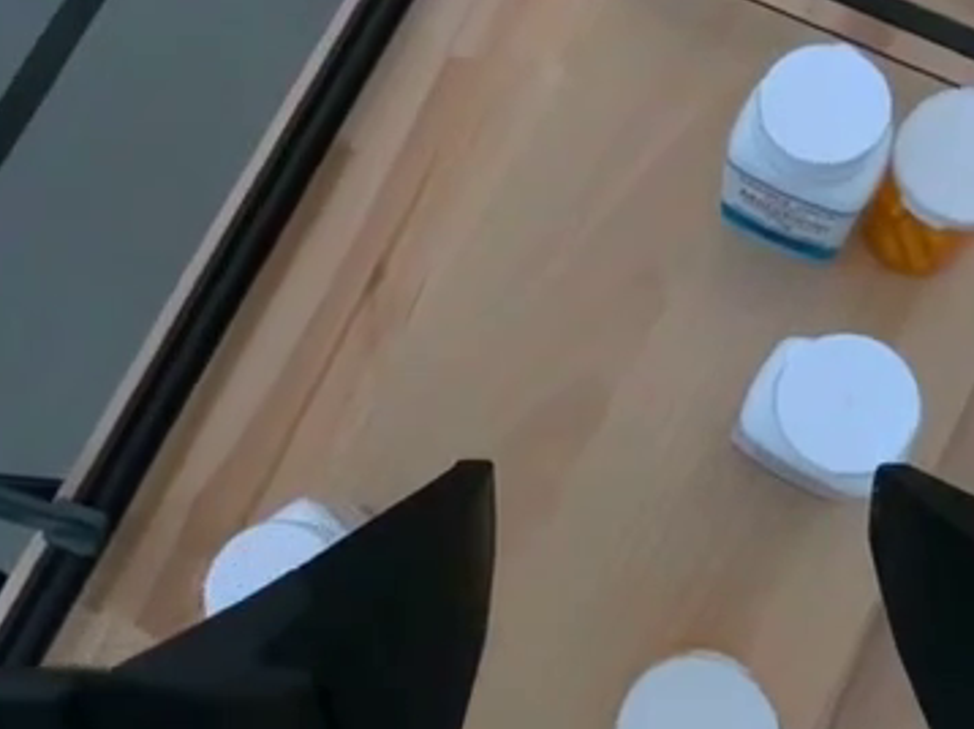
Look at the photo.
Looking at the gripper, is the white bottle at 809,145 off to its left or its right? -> Right
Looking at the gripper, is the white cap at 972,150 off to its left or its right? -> Right
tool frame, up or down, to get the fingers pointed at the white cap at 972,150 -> Up
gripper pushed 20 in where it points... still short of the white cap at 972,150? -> No
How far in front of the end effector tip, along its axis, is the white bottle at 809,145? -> 16.4 cm
